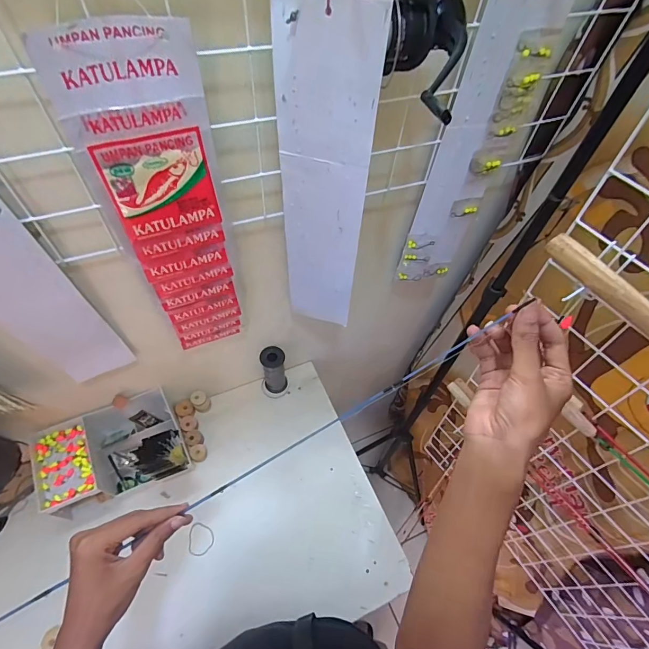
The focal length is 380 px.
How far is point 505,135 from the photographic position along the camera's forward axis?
530mm

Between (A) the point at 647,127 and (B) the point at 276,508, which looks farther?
(B) the point at 276,508

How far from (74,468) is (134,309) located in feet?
1.046

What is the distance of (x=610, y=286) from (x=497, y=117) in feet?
0.809

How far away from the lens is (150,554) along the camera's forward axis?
0.350m

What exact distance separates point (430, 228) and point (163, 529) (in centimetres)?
55.6

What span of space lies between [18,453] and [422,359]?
0.851 metres

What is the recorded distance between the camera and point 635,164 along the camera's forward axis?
20.75 inches

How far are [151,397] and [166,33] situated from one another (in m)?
0.567

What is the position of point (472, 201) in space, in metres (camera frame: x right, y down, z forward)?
(0.226, -0.182, 0.610)

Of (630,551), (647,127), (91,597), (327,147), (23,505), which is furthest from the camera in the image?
(23,505)

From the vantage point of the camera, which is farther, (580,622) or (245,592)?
(580,622)

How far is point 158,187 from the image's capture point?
0.409m

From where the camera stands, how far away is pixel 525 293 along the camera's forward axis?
0.536 meters

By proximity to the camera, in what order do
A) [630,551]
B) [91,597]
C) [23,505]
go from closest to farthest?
[91,597]
[630,551]
[23,505]

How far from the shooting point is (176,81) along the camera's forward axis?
36.1cm

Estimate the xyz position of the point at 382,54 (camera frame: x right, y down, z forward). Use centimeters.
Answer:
(5.1, -23.1, 36.6)

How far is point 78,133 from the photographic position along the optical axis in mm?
357

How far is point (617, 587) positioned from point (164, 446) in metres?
0.818

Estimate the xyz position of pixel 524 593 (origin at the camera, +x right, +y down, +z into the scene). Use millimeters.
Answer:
(542, 731, 943)

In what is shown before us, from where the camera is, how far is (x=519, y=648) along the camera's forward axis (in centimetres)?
108.1

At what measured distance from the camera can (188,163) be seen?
408 millimetres

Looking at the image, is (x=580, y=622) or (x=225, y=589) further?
(x=580, y=622)
